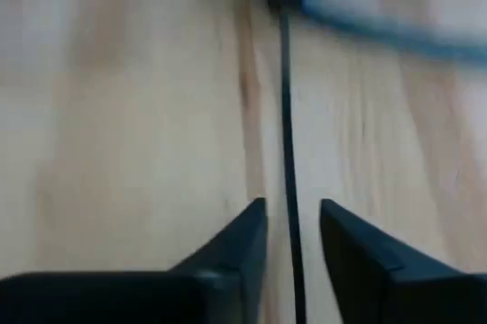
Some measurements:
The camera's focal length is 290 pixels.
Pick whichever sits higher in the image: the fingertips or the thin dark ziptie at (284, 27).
the thin dark ziptie at (284, 27)
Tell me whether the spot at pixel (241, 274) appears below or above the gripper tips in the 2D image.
below
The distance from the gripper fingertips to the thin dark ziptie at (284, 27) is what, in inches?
~4.4 inches
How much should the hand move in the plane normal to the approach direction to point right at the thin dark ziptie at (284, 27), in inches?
left 0.1 inches, up 2.7 inches
